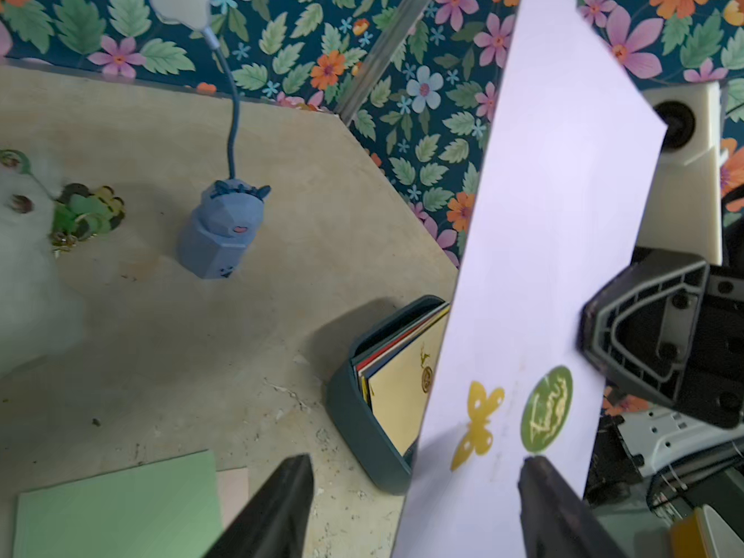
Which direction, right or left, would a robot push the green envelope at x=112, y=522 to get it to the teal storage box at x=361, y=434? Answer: right
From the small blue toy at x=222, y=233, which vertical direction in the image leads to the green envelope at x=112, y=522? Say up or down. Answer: down
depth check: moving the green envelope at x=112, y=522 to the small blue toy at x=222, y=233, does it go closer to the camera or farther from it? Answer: farther
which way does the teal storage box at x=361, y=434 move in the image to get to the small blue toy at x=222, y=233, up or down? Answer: up
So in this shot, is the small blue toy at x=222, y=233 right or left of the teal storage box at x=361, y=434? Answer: left
